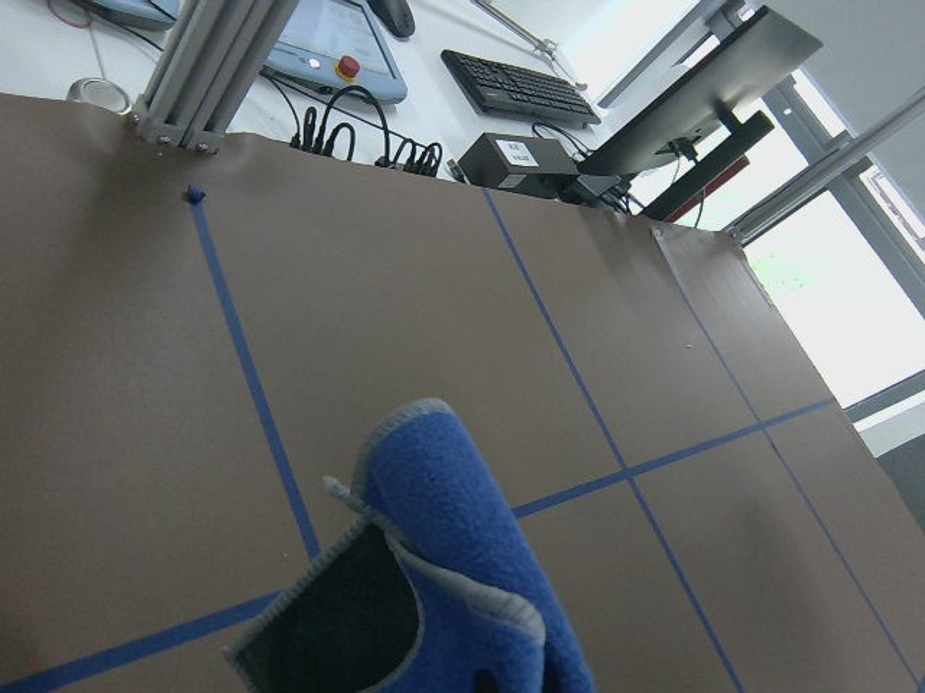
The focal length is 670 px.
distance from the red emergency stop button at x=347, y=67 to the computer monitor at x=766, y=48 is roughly 60.0 cm
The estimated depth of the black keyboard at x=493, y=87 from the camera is 126.3 cm.
